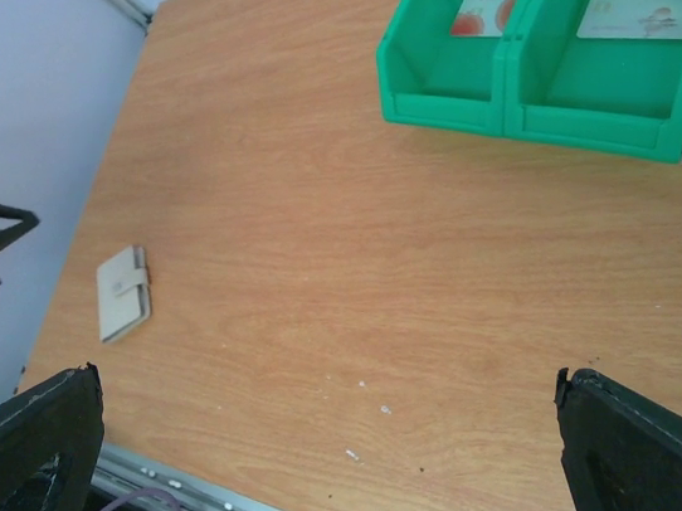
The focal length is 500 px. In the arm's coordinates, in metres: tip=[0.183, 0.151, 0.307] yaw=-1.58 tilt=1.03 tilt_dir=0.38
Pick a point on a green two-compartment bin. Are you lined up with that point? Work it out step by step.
Green two-compartment bin: at (517, 111)
Going straight down, the gripper lands at: (570, 446)
Gap right in the image: about 0.016 m (measured in the arm's xy plane; from this camera angle, the point appears left of the landing spot)
Gap up in the image: about 0.232 m
Image right, in the arm's axes = (cos(yaw), sin(yaw)) = (cos(-1.58), sin(-1.58)) = (-0.009, -1.000)
Image up, in the arm's axes = (-sin(yaw), cos(yaw)) = (1.000, -0.009)
Move = gap right * image right + gap up * image up = 0.016 * (-0.009, -1.000) + 0.232 * (1.000, -0.009) = (0.232, -0.018) m
Goal = tip + move = (0.183, 0.151) + (0.232, -0.018) = (0.415, 0.133) m
Length of the move = sqrt(0.232^2 + (-0.018)^2) = 0.233 m
Lined up (within 0.02 m)? 0.233 >= 0.02, so no
